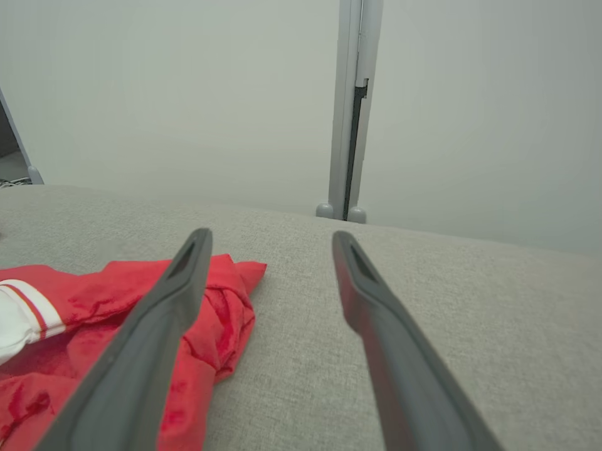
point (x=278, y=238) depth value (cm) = 34.8
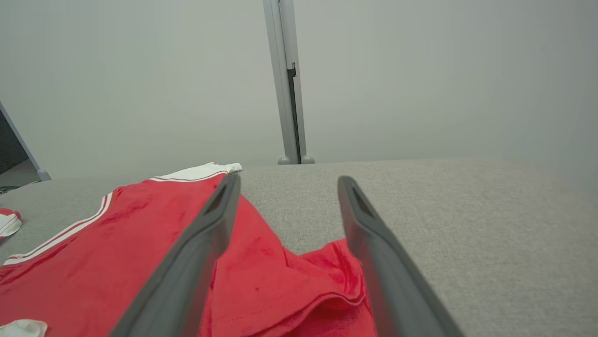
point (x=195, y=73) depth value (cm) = 64.2
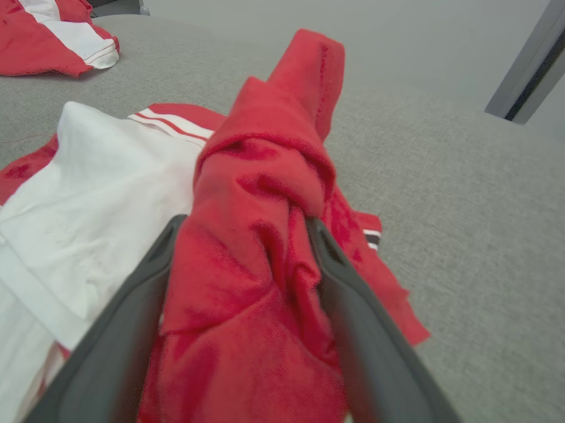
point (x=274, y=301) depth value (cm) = 8.1
